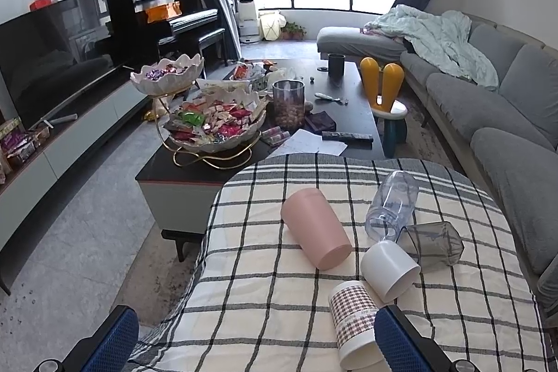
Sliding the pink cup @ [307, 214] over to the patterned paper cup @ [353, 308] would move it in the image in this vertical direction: down.
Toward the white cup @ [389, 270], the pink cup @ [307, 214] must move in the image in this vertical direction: down.
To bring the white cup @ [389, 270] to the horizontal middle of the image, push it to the left.
